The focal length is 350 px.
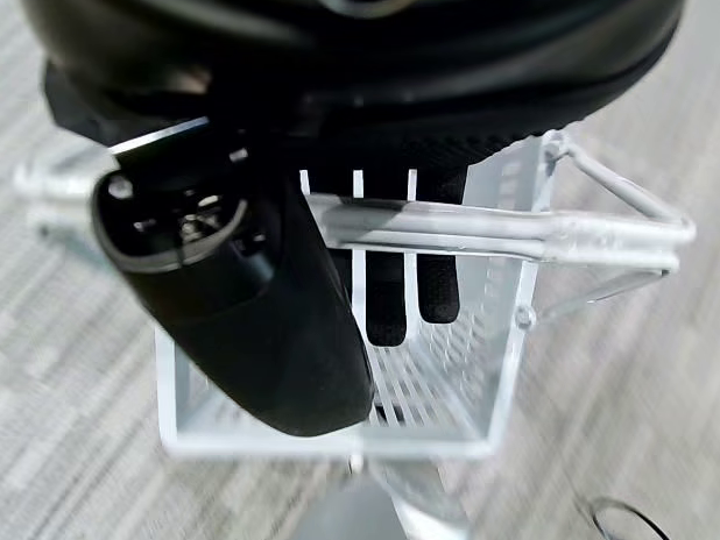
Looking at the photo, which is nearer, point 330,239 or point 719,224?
point 330,239

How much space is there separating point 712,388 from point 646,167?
44.1cm

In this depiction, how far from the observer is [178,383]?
0.259m

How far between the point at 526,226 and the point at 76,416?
708 mm

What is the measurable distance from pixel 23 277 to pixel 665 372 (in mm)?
1144

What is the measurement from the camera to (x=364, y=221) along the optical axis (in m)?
0.107

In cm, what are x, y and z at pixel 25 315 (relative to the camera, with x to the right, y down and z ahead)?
(-57.3, 7.9, 59.5)

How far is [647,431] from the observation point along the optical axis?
57.5 cm

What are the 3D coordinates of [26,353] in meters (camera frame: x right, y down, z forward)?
(-0.555, 0.139, 0.576)

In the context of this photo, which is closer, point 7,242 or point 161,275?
point 161,275

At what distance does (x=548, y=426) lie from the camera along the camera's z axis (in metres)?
0.581

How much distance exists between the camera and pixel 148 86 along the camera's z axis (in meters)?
0.049

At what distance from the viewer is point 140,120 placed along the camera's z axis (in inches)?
2.10

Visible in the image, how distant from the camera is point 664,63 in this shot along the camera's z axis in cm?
81.7

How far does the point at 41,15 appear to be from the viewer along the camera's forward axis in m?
0.044

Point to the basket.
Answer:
(457, 386)

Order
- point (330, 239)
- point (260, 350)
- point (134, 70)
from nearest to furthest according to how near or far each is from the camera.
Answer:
1. point (134, 70)
2. point (260, 350)
3. point (330, 239)

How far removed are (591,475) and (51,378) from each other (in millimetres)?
891
